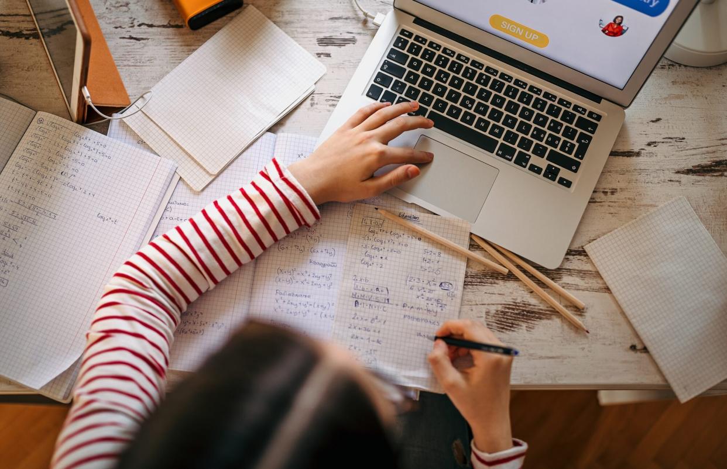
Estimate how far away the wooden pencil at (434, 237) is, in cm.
73.2
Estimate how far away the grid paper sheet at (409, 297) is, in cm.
71.9
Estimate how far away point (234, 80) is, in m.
0.797
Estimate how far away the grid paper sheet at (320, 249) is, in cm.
72.4
